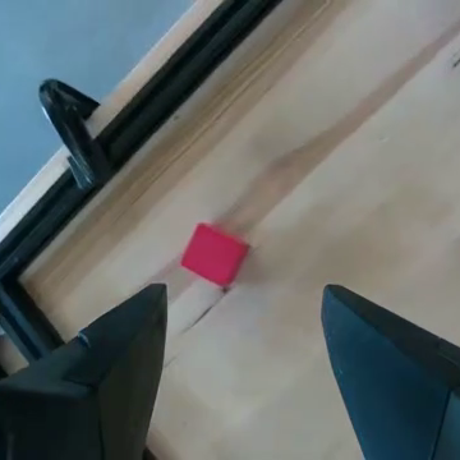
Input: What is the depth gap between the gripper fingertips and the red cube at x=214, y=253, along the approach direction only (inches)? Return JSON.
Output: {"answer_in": 5.2}
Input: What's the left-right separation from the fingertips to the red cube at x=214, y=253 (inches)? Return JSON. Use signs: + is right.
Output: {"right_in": -0.4}
